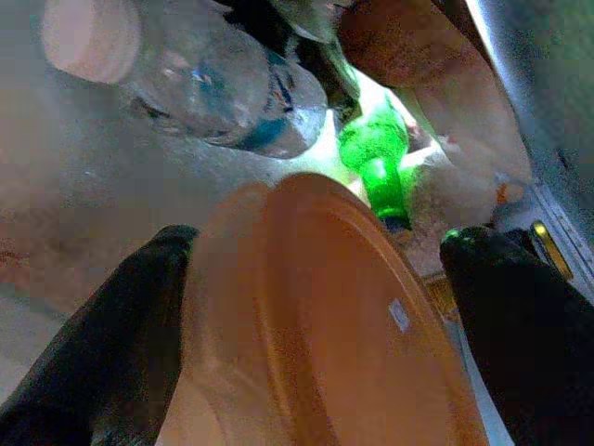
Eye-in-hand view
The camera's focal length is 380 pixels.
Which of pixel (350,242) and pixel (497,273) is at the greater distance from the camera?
Pixel (350,242)
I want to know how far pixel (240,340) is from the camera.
Approx. 6.1 cm
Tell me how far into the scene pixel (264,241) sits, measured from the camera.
Approx. 6.9 cm
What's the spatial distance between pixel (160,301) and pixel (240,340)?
Approx. 1.8 cm
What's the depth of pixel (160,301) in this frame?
Approx. 6.8 cm
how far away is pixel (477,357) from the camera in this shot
Approx. 8.2 cm
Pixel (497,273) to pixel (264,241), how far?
Approx. 4.7 cm
